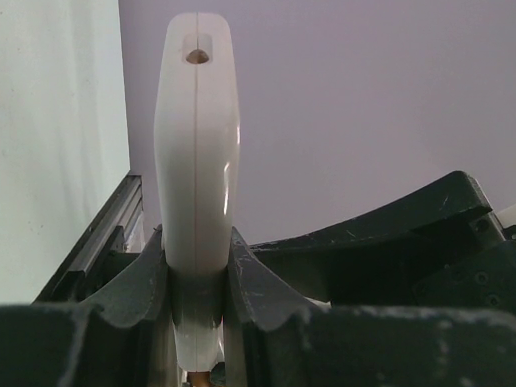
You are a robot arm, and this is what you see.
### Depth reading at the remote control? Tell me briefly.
Close to 7.7cm.

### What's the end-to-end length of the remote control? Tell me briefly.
Approximately 10.5cm.

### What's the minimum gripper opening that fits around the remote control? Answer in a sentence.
It measures about 1.6cm.

